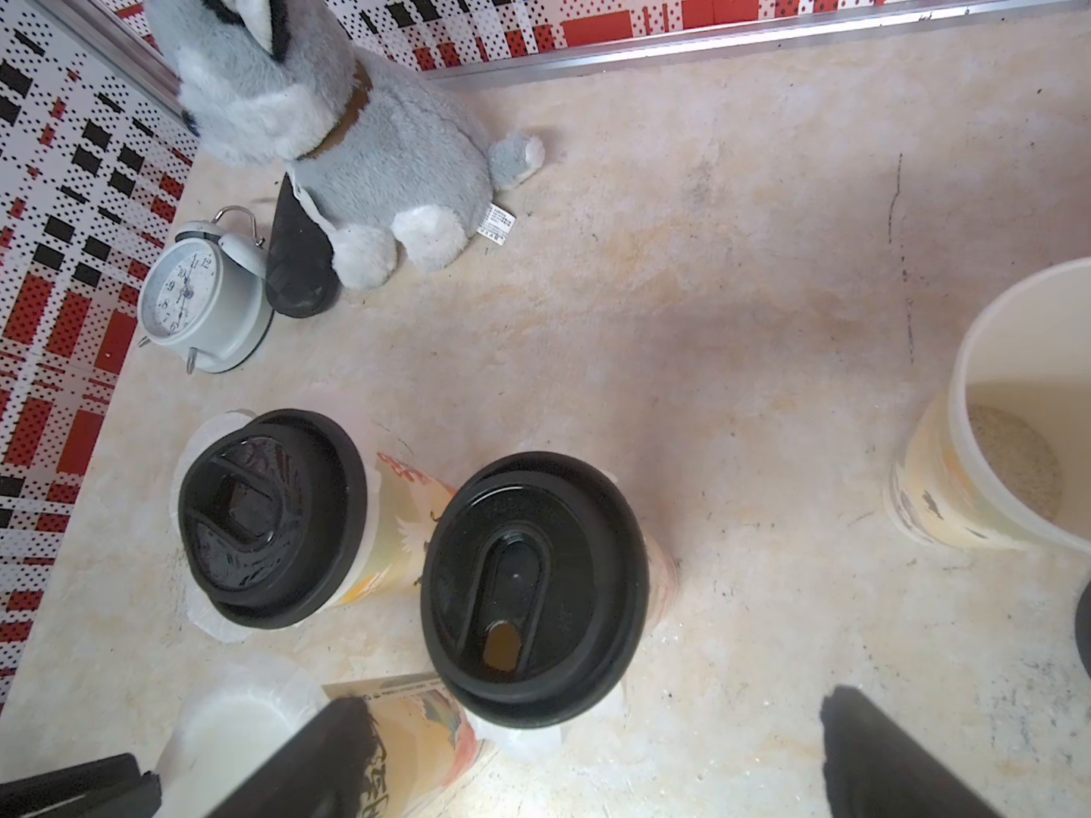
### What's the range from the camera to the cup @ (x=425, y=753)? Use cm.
26.3

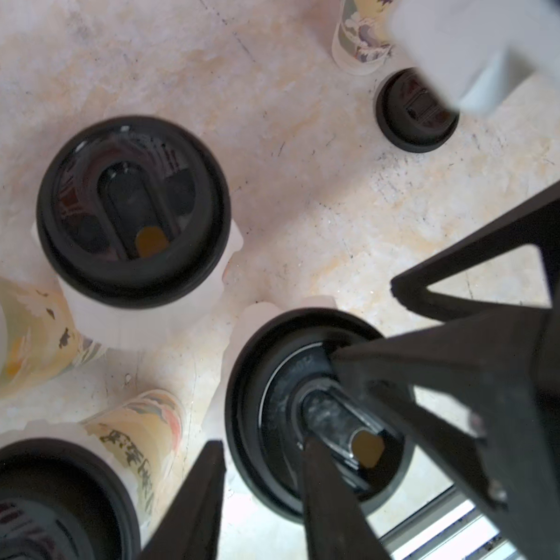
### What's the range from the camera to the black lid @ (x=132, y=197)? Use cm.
14.1

